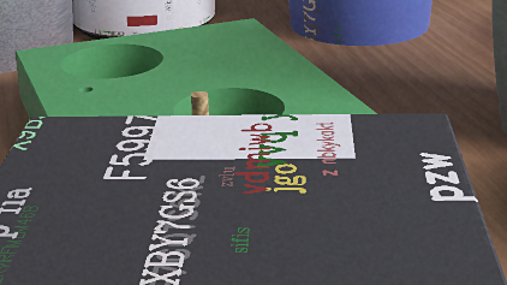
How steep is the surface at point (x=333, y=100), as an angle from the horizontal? 0 deg.
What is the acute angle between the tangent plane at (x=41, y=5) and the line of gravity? 2 deg.
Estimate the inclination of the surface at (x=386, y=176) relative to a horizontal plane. 0 deg.
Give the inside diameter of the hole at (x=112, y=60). 4 cm.
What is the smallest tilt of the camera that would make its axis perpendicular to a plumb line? 25 deg.
